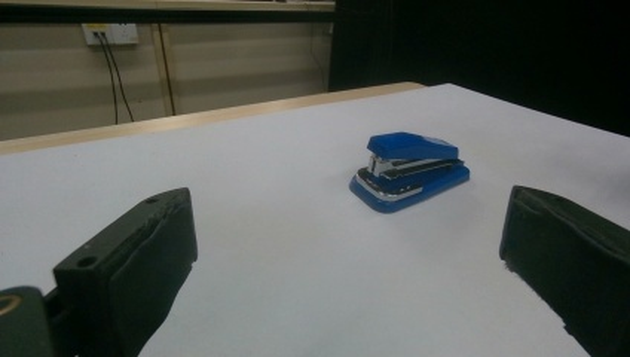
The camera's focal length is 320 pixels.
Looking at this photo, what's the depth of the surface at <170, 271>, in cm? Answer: 7 cm from the camera.
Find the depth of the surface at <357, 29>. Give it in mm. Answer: Maybe 1338 mm.
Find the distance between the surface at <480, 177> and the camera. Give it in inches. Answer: The surface at <480, 177> sits about 14 in away.
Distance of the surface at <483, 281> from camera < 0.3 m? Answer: yep
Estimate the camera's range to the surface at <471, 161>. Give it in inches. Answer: Around 15 in.
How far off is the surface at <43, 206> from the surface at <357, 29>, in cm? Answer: It's about 131 cm.
